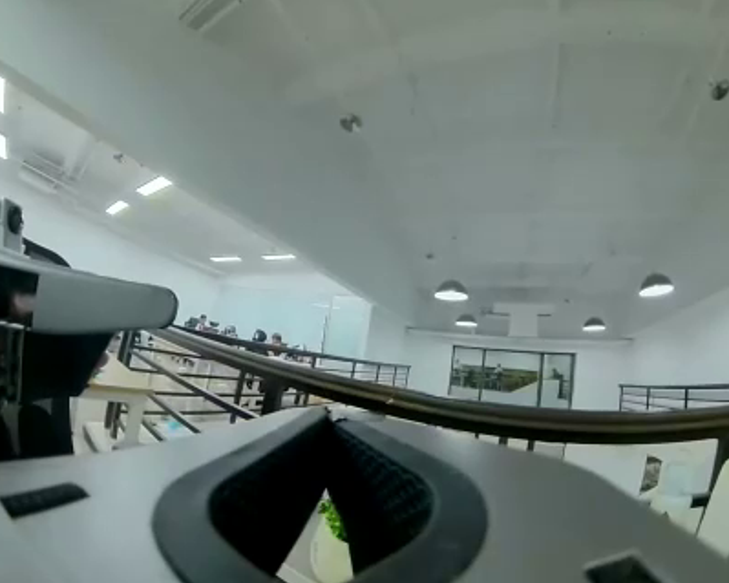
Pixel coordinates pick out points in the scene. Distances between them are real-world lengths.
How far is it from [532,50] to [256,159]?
110.32 inches

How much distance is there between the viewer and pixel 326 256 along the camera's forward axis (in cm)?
376.9

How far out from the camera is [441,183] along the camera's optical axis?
145.68 inches

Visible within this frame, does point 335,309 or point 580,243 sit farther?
point 335,309

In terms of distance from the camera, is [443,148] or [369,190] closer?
[443,148]

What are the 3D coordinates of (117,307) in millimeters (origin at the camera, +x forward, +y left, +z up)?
(106, 121, -10)

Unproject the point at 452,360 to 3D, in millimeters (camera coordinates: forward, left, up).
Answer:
(6443, -2082, -1642)

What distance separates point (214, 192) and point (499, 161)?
3281mm

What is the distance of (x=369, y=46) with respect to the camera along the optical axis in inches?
76.59

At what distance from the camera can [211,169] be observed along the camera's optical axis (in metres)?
2.113

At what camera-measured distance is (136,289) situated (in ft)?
0.379

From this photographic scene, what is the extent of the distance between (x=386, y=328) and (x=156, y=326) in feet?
20.669

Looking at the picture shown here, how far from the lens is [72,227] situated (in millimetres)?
4101

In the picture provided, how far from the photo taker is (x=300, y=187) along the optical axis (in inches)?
121.52

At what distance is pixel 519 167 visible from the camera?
3121 mm

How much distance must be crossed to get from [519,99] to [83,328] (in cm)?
335.5

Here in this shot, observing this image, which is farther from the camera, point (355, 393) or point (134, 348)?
point (134, 348)

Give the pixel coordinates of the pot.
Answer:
(327,543)
